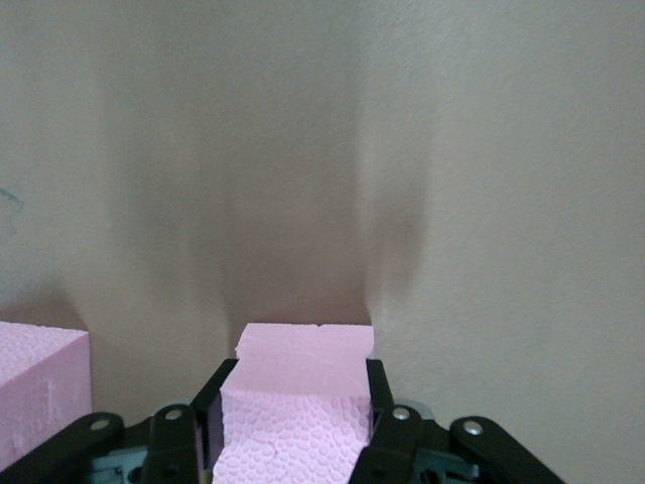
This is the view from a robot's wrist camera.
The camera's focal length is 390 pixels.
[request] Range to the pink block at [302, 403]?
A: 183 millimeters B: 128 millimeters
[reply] B: 128 millimeters
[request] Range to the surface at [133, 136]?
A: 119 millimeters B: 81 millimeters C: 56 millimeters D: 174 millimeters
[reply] D: 174 millimeters
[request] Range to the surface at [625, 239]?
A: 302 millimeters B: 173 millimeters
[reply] B: 173 millimeters
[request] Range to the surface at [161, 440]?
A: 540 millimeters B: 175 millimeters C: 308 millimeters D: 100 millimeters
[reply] D: 100 millimeters
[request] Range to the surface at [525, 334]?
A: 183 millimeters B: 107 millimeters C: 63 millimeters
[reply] A: 183 millimeters
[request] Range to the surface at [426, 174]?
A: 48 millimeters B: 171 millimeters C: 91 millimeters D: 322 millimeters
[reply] B: 171 millimeters
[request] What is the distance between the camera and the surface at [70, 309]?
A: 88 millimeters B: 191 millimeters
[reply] B: 191 millimeters
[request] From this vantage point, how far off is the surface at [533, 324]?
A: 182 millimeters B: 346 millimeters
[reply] A: 182 millimeters
